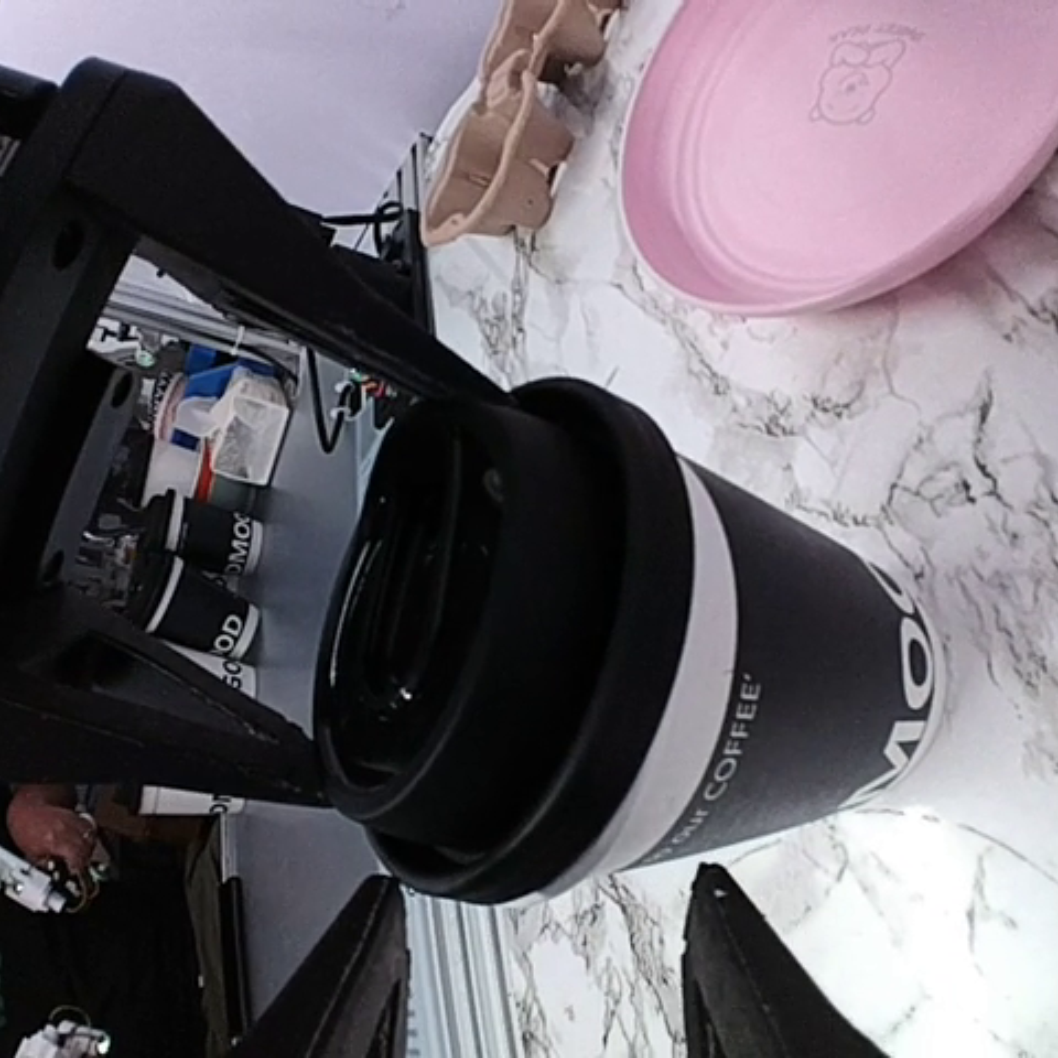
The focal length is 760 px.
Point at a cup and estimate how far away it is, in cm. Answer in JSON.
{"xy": [596, 666], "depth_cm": 9.1}
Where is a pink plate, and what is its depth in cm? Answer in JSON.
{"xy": [823, 148], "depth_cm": 22.1}
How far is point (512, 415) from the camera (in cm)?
10.8
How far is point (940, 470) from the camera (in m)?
0.175
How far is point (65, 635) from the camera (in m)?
0.125
